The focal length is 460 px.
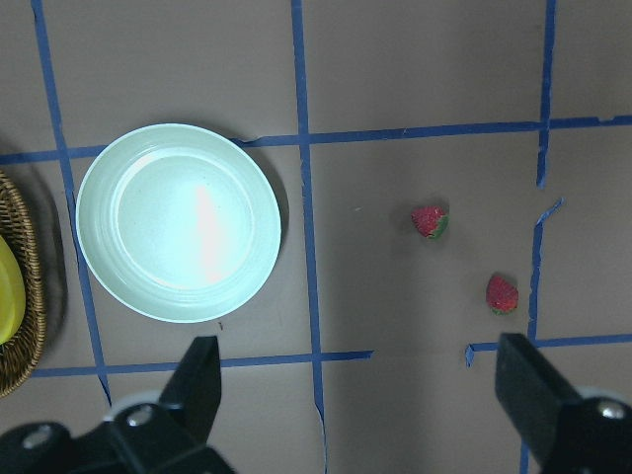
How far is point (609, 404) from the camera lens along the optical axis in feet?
0.343

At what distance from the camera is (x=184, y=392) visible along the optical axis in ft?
0.366

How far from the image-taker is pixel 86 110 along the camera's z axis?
444 mm

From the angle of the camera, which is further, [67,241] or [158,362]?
[158,362]

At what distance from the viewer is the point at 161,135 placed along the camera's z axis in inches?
17.24

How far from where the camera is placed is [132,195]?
45.9cm

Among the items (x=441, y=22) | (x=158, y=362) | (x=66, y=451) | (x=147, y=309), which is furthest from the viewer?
(x=158, y=362)

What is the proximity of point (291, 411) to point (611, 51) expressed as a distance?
49.7 cm

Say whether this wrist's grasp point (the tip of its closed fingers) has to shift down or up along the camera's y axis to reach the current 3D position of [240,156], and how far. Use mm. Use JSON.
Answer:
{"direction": "up", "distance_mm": 114}

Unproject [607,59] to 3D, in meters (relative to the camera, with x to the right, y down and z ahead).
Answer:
(0.274, -0.170, 0.445)

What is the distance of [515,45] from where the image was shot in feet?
1.441

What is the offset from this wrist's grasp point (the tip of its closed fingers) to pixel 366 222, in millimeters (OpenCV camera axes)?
(32, -52, 317)

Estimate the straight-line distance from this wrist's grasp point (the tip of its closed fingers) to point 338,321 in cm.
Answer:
34.6

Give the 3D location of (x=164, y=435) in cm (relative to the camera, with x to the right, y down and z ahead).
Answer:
(-3.2, 4.1, 9.3)

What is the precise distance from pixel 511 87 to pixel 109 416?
554mm

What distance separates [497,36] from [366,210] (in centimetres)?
20.6

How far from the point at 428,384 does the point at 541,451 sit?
42.6 centimetres

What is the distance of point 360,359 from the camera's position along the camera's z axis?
1.678ft

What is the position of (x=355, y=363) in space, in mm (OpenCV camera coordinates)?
(35, 143, 512)

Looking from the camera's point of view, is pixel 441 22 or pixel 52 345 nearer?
pixel 441 22

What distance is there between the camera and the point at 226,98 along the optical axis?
444 mm

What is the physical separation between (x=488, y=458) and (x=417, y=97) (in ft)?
1.387

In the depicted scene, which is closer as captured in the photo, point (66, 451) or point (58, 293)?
point (66, 451)

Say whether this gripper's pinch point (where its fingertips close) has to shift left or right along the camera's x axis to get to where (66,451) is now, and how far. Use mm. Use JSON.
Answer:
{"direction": "left", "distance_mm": 64}

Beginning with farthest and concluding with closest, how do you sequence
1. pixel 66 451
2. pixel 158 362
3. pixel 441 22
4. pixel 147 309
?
pixel 158 362 > pixel 147 309 > pixel 441 22 > pixel 66 451

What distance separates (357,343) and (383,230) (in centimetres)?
12.9

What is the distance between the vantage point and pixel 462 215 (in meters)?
0.477
